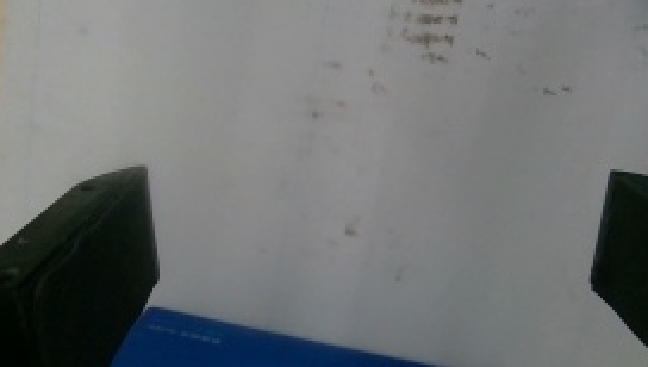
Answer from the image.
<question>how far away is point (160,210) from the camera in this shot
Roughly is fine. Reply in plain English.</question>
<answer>The z-distance from the camera to point (160,210) is 34 centimetres.</answer>
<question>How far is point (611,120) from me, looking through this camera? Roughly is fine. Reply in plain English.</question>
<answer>The depth at point (611,120) is 30 centimetres.</answer>
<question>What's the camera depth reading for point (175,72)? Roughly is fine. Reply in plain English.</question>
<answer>From the viewpoint of this photo, point (175,72) is 32 centimetres away.</answer>
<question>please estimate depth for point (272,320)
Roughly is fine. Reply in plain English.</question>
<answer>From the lens, point (272,320) is about 35 centimetres away.</answer>
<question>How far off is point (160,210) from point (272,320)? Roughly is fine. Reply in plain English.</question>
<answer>Between point (272,320) and point (160,210), the distance is 10 centimetres.</answer>
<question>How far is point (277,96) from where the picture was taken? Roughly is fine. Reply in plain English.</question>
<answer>Point (277,96) appears at a camera distance of 31 centimetres.</answer>
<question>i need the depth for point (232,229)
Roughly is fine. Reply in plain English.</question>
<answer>From the look of it, point (232,229) is 34 centimetres from the camera.</answer>
